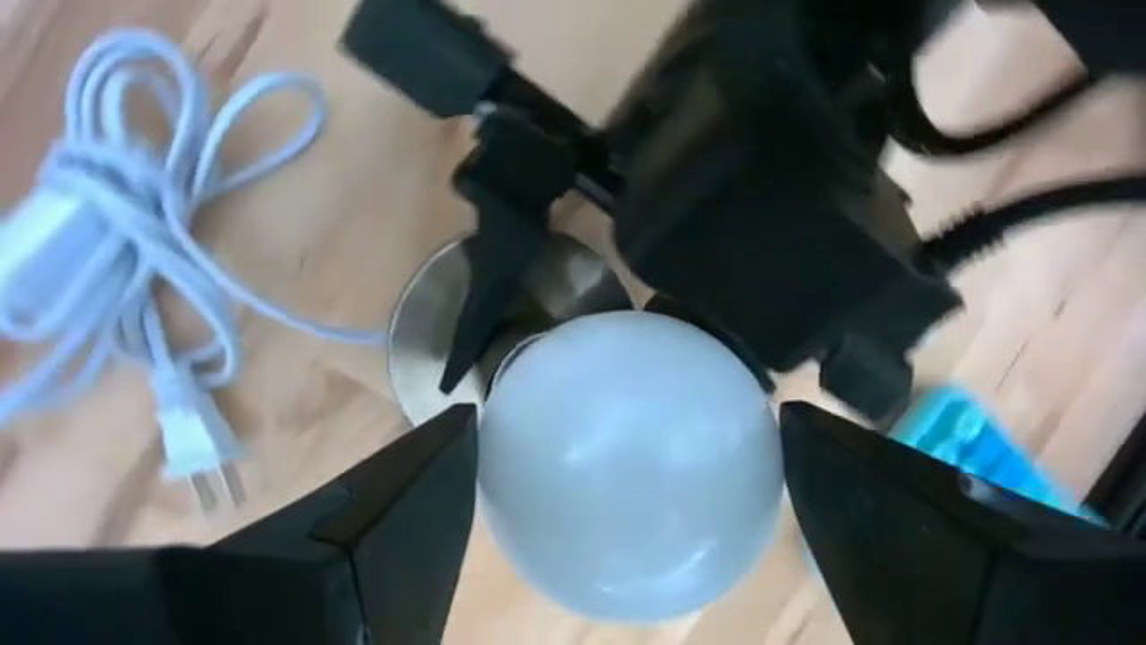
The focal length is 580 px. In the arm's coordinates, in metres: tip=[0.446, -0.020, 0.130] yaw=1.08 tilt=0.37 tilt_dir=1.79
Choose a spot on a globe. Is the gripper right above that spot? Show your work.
Globe: pixel (625, 455)
Spot straight below the gripper: (633, 425)
Error right in the image: about -0.008 m
Error up in the image: about 0.000 m
Image right, in the arm's axes = (cos(yaw), sin(yaw)) = (cos(1.08), sin(1.08)) = (0.471, 0.882)
Image up, in the arm's axes = (-sin(yaw), cos(yaw)) = (-0.882, 0.471)
Move = error right * image right + error up * image up = -0.008 * (0.471, 0.882) + 0.000 * (-0.882, 0.471) = (-0.004, -0.007) m
Goal = tip + move = (0.446, -0.020) + (-0.004, -0.007) = (0.442, -0.027) m
Distance to move = sqrt((-0.004)^2 + (-0.007)^2) = 0.008 m
Lined up (within 0.02 m)? 0.008 < 0.02, so yes
